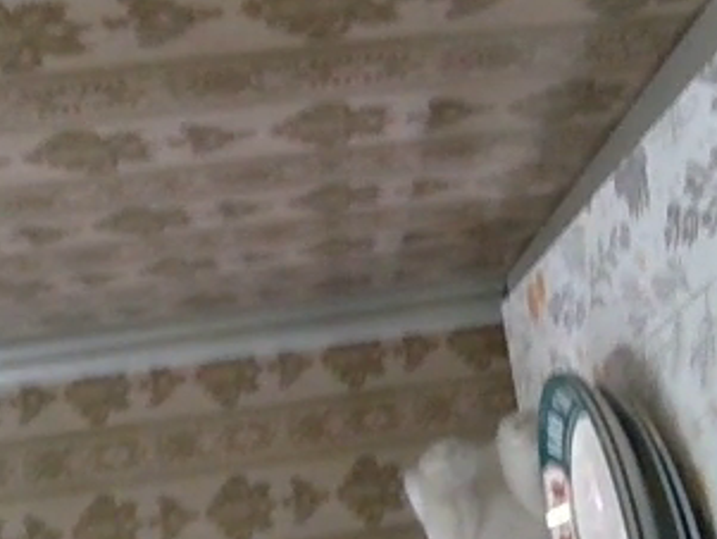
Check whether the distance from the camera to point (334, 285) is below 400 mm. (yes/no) No.
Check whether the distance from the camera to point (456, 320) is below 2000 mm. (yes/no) Yes.
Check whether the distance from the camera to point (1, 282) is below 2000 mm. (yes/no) Yes.
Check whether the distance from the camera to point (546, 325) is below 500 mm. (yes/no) No.
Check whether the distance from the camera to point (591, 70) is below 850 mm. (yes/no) Yes.
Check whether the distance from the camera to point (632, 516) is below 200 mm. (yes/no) No.
